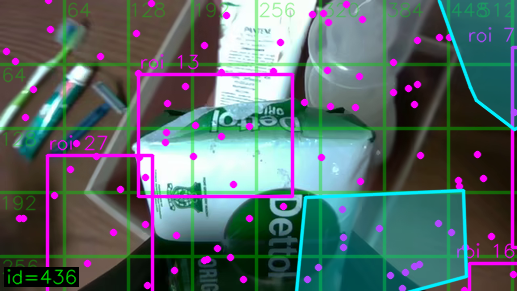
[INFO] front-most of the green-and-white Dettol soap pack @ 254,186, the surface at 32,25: The green-and-white Dettol soap pack @ 254,186
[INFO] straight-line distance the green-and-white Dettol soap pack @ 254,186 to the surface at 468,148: 238 millimeters
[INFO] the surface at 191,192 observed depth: 61 millimeters
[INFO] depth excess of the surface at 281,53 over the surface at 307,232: 112 millimeters
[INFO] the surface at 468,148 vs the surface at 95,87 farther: The surface at 95,87
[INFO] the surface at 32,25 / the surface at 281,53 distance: 428 millimeters
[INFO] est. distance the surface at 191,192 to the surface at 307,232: 29 millimeters
